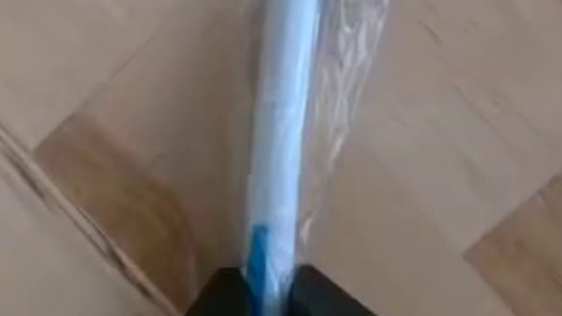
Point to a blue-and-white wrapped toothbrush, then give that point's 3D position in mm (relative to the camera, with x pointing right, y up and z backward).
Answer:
(283, 125), at (0, 5, -100)

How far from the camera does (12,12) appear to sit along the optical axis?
3.91 inches

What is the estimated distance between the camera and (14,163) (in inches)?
4.03

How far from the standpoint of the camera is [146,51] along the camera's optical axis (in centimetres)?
10.1

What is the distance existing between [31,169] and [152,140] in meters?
0.021

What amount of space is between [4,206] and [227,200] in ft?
0.127

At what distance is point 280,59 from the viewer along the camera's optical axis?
3.89 inches

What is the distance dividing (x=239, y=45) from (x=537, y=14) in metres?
0.047

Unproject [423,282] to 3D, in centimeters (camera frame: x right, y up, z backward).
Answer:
(2.4, -2.1, -10.8)

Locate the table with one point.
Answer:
(551, 47)

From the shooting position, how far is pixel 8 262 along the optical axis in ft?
0.343

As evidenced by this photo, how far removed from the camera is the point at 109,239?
105mm

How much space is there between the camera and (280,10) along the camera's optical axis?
0.099 metres

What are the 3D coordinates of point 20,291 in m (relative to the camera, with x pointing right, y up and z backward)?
(-0.046, -0.024, -0.105)

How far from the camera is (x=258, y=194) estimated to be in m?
0.101

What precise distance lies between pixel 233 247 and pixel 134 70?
3.4cm
